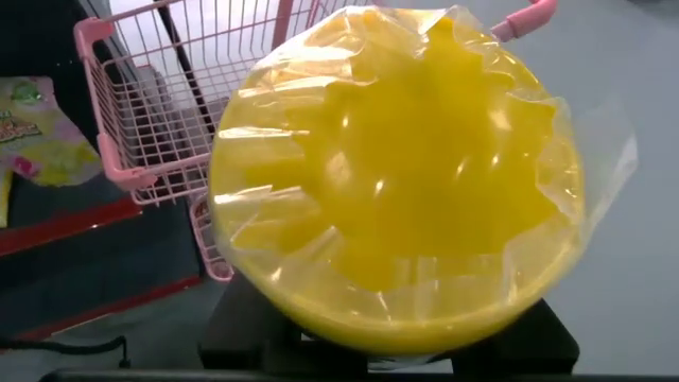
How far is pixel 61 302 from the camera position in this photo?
918 mm

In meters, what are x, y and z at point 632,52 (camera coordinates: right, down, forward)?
(1.676, -0.787, 1.943)

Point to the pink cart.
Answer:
(139, 106)

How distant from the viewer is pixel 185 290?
3.464 feet

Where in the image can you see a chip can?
[393,181]

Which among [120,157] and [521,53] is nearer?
[120,157]

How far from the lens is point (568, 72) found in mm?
1819

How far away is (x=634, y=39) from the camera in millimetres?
1990

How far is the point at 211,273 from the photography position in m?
0.975

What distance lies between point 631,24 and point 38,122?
9.231 ft

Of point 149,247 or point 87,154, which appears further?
point 149,247

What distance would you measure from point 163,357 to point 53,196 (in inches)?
23.28

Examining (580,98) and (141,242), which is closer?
(141,242)

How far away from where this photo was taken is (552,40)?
6.249ft

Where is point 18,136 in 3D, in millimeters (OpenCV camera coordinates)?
(-493, -86, 537)

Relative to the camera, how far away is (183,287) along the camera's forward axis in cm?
100.5

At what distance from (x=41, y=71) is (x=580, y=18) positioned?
2.537 m

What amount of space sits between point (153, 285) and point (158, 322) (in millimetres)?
132

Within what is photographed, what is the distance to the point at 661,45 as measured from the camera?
6.554 feet
